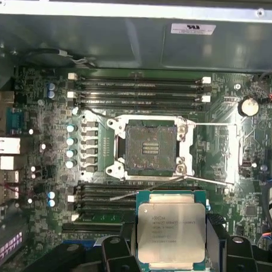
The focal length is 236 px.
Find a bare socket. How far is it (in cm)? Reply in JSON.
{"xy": [150, 148], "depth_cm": 27.5}
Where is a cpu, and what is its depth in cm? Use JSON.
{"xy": [170, 228], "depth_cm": 14.4}
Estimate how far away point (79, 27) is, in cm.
15.5
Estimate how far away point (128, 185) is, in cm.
27.7
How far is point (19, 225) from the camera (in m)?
0.262
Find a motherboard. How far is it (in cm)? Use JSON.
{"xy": [230, 106], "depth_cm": 27.8}
